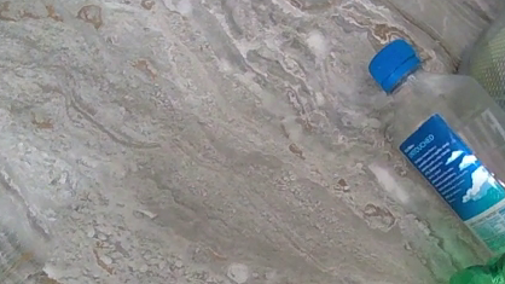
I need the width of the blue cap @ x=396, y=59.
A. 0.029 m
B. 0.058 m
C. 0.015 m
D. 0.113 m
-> A. 0.029 m
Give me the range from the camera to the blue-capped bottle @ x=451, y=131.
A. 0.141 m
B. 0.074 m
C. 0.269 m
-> C. 0.269 m
